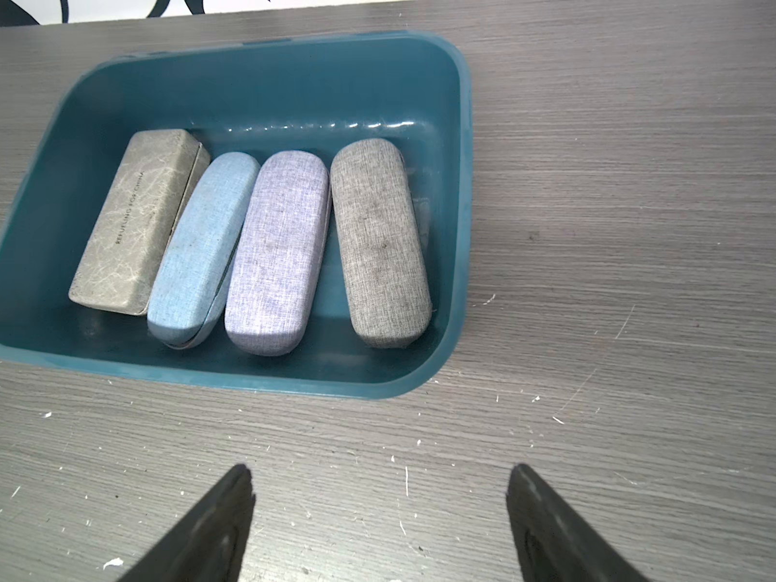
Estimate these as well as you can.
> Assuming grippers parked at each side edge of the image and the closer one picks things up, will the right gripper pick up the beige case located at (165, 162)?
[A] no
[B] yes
A
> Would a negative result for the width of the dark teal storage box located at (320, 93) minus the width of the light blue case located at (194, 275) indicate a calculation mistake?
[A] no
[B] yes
B
